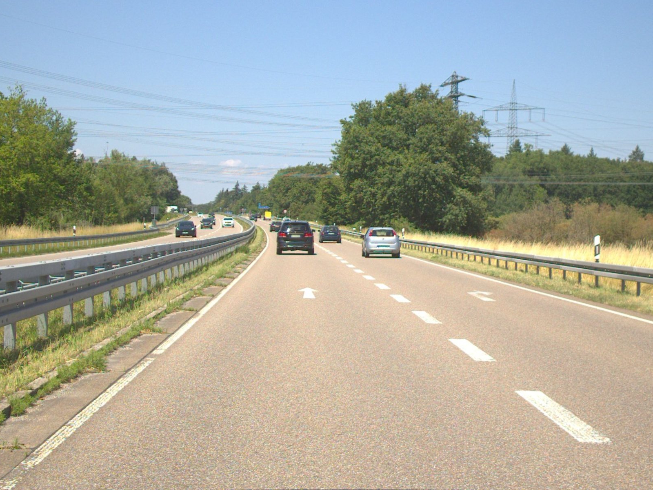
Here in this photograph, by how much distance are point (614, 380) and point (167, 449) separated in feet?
20.3

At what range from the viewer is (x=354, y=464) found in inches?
355

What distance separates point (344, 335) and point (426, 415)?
320 inches

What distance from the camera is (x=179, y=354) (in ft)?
53.9

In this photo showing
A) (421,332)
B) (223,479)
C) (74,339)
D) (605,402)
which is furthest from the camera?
(421,332)

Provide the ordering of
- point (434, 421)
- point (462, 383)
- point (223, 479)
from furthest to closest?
1. point (462, 383)
2. point (434, 421)
3. point (223, 479)

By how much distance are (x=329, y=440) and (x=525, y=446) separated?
1.38 m

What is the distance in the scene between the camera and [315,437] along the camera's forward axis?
10188mm

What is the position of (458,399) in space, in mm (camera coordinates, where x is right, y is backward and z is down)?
(1180, -12445, 1362)

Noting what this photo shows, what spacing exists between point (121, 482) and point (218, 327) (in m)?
12.2

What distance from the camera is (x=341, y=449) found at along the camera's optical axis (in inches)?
377

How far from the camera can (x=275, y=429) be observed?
1039cm

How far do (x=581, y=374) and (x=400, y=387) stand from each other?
2.42 metres

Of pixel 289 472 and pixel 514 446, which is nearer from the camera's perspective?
pixel 289 472

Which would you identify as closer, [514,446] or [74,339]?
[514,446]

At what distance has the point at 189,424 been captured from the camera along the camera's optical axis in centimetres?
1058

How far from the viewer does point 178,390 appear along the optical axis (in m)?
12.8

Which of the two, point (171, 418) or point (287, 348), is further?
point (287, 348)

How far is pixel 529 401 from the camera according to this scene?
12451 mm

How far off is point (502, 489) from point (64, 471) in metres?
2.69

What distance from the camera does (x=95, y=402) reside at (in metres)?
12.0

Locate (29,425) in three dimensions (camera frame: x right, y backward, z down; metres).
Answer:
(-2.26, -10.63, 1.36)

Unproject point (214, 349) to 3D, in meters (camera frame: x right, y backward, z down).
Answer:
(-1.38, -17.17, 1.27)
